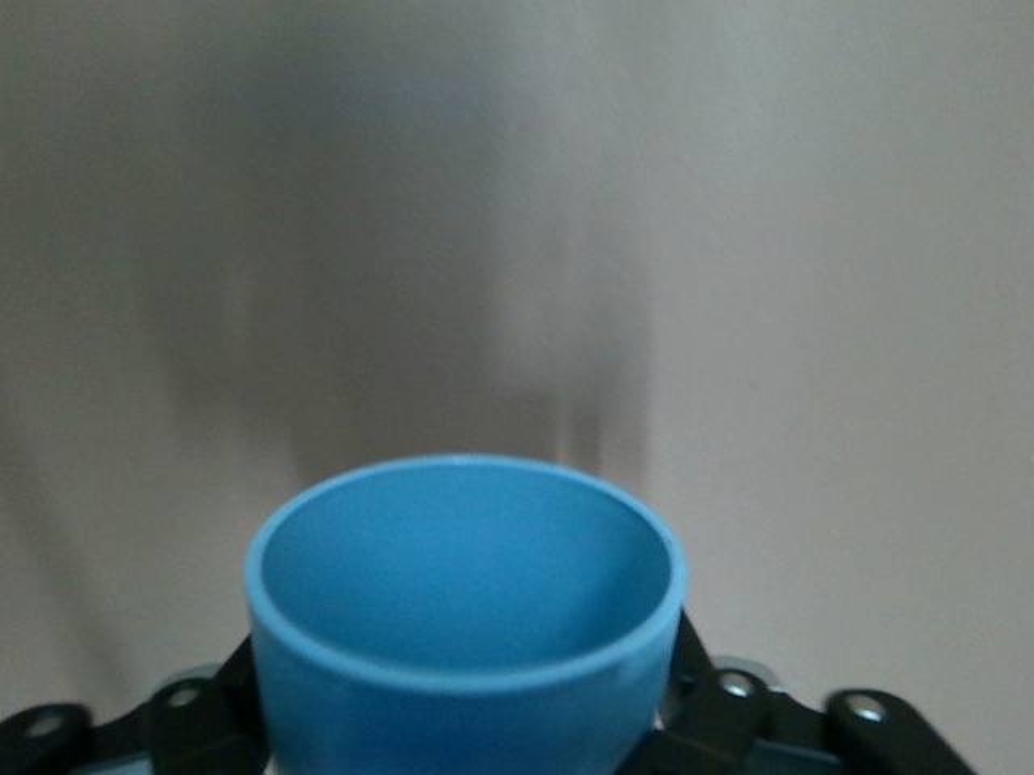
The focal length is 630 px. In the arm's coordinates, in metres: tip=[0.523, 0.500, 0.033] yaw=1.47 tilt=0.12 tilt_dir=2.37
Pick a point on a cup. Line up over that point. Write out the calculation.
Cup: at (466, 615)
Going straight down, the gripper lands at: (479, 617)
Error right in the picture ≈ -0.004 m
Error up in the picture ≈ 0.006 m
Picture right, in the arm's axes = (cos(yaw), sin(yaw)) = (cos(1.47), sin(1.47)) = (0.101, 0.995)
Picture up, in the arm's axes = (-sin(yaw), cos(yaw)) = (-0.995, 0.101)
Move = error right · picture right + error up · picture up = -0.004 · (0.101, 0.995) + 0.006 · (-0.995, 0.101) = (-0.006, -0.003) m
Goal = tip + move = (0.523, 0.500) + (-0.006, -0.003) = (0.517, 0.497) m
Distance to move = √((-0.006)² + (-0.003)²) = 0.007 m
Already lined up (within 0.02 m)? 0.007 < 0.02, so yes
